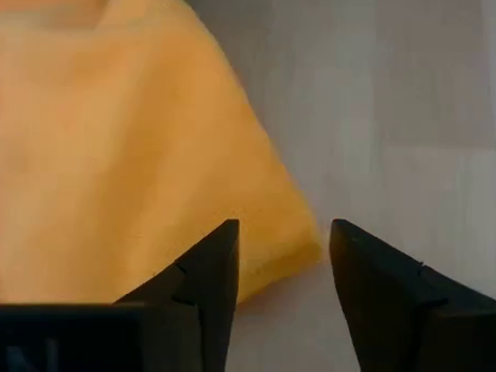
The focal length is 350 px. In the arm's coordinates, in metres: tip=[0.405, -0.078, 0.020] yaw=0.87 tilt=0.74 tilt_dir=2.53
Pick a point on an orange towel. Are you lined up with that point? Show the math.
Orange towel: pixel (88, 150)
Going straight down, the gripper lands at: (283, 252)
Offset right in the image ≈ -0.079 m
Offset up in the image ≈ 0.044 m
Image right, in the arm's axes = (cos(yaw), sin(yaw)) = (cos(0.87), sin(0.87)) = (0.645, 0.764)
Image up, in the arm's axes = (-sin(yaw), cos(yaw)) = (-0.764, 0.645)
Move = offset right × image right + offset up × image up = -0.079 × (0.645, 0.764) + 0.044 × (-0.764, 0.645) = (-0.085, -0.032) m
Target = tip + move = (0.405, -0.078) + (-0.085, -0.032) = (0.320, -0.110) m
Distance to move = √((-0.085)² + (-0.032)²) = 0.091 m
Lined up (within 0.02 m)? 0.091 ≥ 0.02, so no
